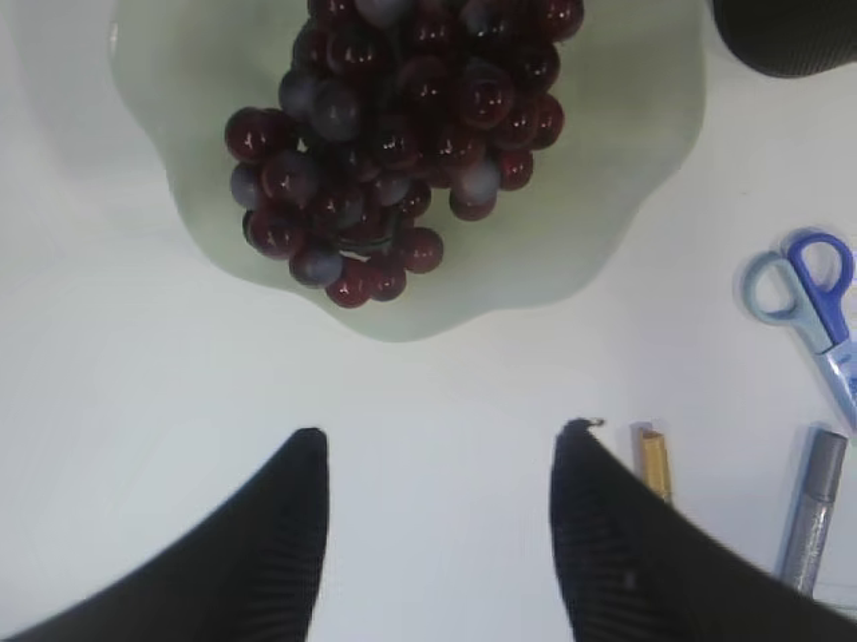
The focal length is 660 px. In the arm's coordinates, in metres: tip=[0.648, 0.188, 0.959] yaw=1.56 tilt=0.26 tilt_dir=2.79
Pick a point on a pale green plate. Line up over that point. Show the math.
Pale green plate: pixel (603, 202)
Going straight down, the gripper lands at: (402, 323)
Offset right in the picture ≈ 0.080 m
Offset up in the picture ≈ 0.053 m
Picture right, in the arm's axes = (cos(yaw), sin(yaw)) = (cos(1.56), sin(1.56)) = (0.011, 1.000)
Picture up, in the arm's axes = (-sin(yaw), cos(yaw)) = (-1.000, 0.011)
Move = offset right × picture right + offset up × picture up = 0.080 × (0.011, 1.000) + 0.053 × (-1.000, 0.011) = (-0.052, 0.081) m
New position = tip + move = (0.648, 0.188) + (-0.052, 0.081) = (0.596, 0.269) m
Length of the move = √((-0.052)² + 0.081²) = 0.096 m
Lined up already (within 0.02 m)? 0.096 ≥ 0.02, so no
